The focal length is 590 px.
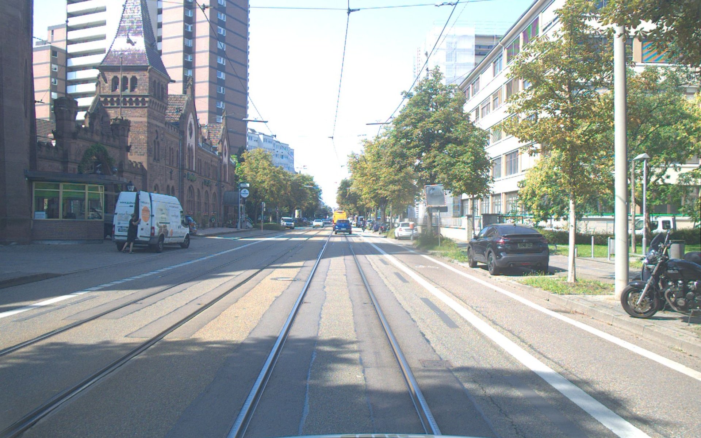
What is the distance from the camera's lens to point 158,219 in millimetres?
26556

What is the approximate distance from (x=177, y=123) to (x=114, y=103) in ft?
29.3

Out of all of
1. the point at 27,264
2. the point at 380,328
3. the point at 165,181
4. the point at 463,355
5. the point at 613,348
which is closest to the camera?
the point at 463,355

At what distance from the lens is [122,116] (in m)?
41.2

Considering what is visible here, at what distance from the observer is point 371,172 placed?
64061 millimetres

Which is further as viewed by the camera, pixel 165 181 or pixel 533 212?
pixel 165 181

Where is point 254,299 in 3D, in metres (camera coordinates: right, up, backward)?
(-1.98, -1.56, -11.46)

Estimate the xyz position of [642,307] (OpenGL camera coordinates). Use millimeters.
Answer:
(4761, -1452, -9804)

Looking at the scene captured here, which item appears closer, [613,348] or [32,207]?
[613,348]

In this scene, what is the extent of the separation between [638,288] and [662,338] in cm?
138

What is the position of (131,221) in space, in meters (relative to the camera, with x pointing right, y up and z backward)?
(-9.80, -0.24, -25.66)

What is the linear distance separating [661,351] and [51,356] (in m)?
7.51

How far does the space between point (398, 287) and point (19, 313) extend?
26.2ft

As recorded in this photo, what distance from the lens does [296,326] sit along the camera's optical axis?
28.4 feet

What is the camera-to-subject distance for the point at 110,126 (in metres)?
44.5

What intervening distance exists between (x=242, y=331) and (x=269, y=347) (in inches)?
41.6

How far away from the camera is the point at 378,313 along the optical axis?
10236 mm

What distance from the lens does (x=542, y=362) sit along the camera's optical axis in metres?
6.79

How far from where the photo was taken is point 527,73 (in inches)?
543

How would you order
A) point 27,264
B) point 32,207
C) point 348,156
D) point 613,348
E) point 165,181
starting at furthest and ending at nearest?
point 348,156, point 165,181, point 32,207, point 27,264, point 613,348

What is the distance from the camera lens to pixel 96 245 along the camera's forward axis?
2871cm

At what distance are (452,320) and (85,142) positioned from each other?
3309cm
